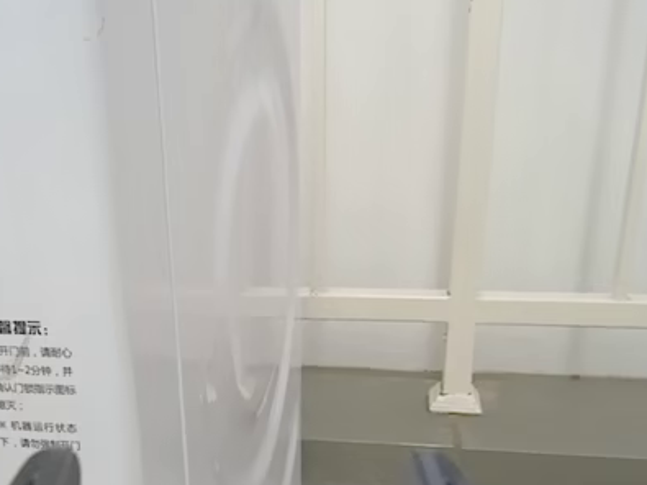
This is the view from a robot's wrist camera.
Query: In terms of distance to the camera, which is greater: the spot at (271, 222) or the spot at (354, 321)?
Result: The spot at (354, 321) is further.
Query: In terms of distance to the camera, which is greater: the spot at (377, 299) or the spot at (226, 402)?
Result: The spot at (377, 299) is further.
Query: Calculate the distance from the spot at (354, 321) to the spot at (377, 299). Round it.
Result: Somewhere around 0.1 meters.
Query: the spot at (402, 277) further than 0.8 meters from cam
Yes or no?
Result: Yes.
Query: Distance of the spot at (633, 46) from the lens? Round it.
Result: About 1.2 meters.
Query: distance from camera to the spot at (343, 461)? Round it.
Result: I'd estimate 1.1 meters.
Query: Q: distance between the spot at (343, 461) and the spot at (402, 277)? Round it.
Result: About 0.3 meters, straight-line.
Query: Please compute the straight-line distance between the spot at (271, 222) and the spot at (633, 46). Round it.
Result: It comes to 0.9 meters.
